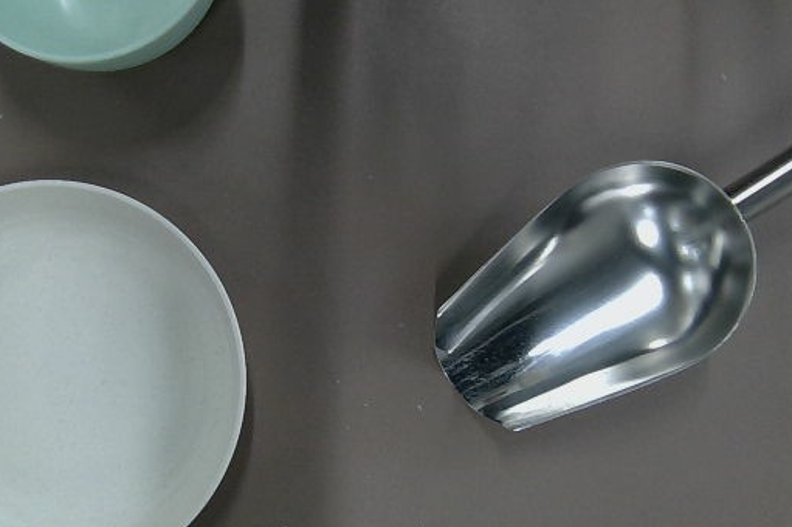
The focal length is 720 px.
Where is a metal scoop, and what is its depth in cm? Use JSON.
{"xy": [625, 282], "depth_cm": 33.6}
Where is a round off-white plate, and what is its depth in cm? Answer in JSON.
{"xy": [50, 360], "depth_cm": 37.4}
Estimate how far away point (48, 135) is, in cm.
38.0
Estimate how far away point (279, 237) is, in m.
0.371
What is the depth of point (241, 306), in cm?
37.2
